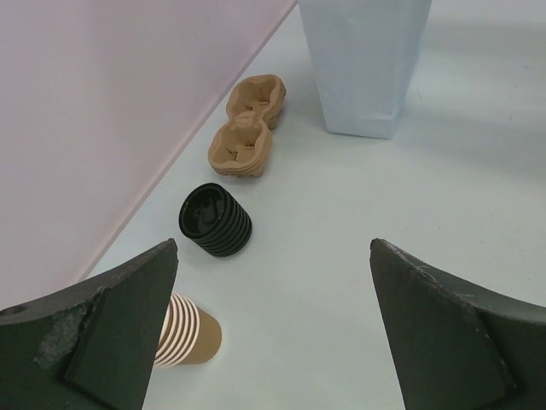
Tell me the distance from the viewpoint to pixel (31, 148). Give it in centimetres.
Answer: around 51.6 cm
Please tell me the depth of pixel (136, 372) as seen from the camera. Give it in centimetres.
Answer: around 10.5 cm
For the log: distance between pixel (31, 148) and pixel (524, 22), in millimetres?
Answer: around 832 mm
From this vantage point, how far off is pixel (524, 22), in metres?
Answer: around 0.560 m
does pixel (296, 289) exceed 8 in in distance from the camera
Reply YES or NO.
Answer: YES
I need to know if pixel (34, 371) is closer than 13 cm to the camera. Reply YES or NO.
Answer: YES
